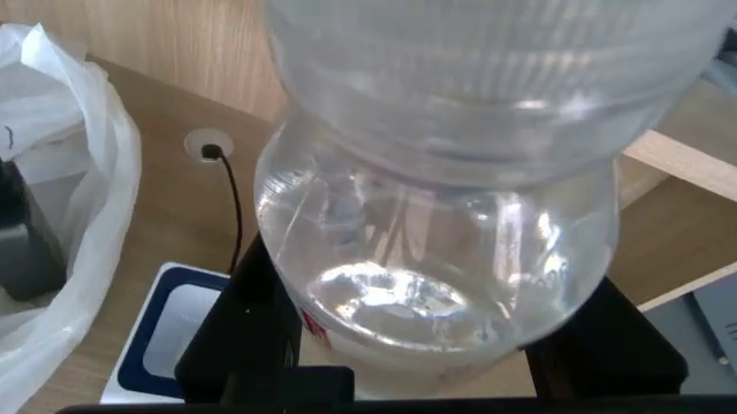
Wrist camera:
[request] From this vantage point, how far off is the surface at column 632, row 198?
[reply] Approximately 477 millimeters.
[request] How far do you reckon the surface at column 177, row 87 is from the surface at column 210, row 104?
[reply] Approximately 42 millimeters.
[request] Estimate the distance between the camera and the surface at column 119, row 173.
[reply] Approximately 280 millimeters.
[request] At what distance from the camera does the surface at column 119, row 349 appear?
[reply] Approximately 296 millimeters.
